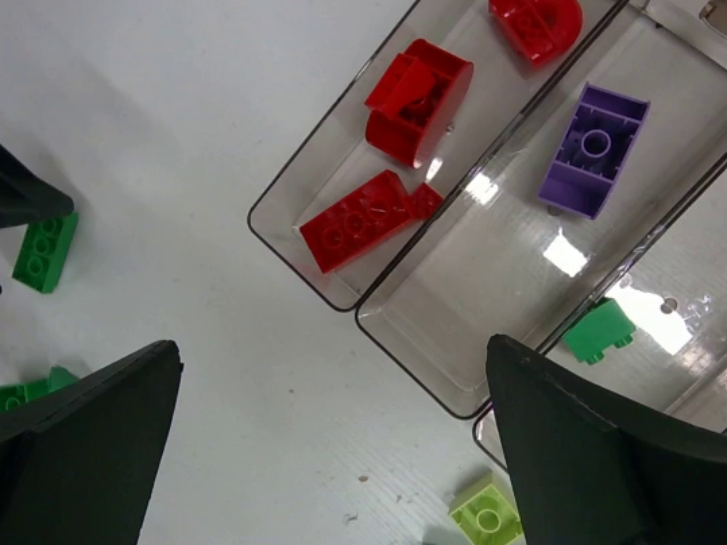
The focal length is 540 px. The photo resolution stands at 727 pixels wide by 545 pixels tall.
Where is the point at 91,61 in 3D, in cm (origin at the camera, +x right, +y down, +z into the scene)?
(-19.7, -15.3, 38.0)

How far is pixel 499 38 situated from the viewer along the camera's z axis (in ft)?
1.018

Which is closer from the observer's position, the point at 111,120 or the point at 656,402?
the point at 656,402

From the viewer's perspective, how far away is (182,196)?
0.361 meters

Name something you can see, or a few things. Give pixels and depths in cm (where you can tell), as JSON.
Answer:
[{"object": "green brick", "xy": [18, 394]}, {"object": "containers", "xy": [449, 283], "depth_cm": 31.6}]

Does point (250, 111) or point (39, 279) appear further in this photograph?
point (39, 279)

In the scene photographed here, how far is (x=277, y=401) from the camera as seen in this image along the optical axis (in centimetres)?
34.3

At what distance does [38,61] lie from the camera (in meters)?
0.391

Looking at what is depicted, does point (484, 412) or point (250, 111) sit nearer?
point (484, 412)

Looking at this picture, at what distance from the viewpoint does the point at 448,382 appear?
0.310 m

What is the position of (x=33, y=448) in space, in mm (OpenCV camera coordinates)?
(-51, 27, 79)

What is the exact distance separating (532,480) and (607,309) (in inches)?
6.83

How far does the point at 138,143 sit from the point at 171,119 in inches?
1.22

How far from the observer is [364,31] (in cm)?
33.0

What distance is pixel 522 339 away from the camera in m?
0.305

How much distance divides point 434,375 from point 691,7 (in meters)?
0.225

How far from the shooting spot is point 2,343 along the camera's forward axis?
0.400 m

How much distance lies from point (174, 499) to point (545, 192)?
0.312 metres
